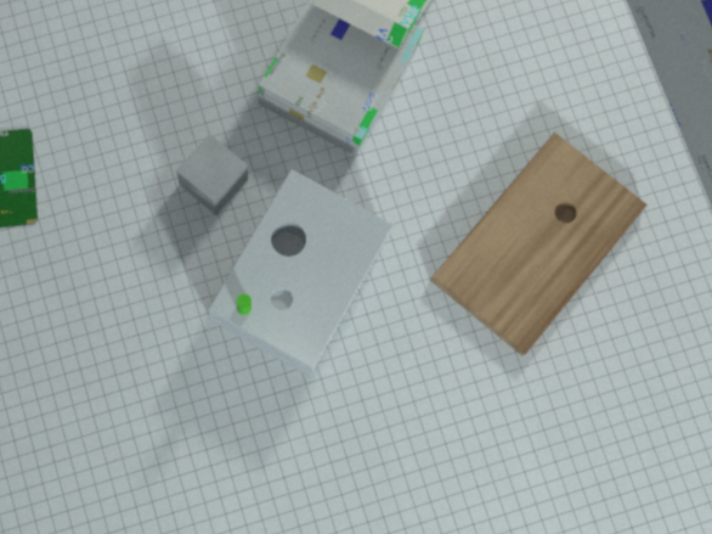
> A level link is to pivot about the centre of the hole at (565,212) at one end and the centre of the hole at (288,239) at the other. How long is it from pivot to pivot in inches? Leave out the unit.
5.8
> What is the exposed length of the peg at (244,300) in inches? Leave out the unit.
0.7
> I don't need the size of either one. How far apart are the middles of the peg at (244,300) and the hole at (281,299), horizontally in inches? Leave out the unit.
0.8
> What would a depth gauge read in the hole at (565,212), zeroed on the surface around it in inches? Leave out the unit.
0.3
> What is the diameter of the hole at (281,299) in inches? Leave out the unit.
0.4
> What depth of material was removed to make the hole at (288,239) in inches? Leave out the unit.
0.8
